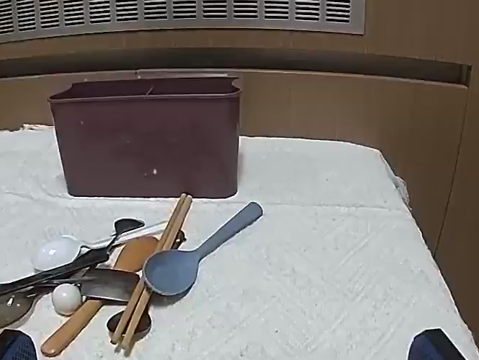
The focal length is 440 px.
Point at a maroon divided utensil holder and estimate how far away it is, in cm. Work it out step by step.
Position in the image: (142, 137)
Opposite edges: (56, 137), (238, 137)
Apparent span = 238 - 56 = 182 px
Actual span ≈ 18.0 cm
Depth = focal length * actual span / apparent span = 440 * 18.0 / 182 = 43.5 cm
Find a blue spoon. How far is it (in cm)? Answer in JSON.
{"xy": [171, 273], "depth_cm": 31.7}
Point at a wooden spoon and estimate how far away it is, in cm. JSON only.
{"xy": [130, 257], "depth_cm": 34.5}
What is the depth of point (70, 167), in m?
0.433
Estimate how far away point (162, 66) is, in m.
0.561
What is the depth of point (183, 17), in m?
0.521
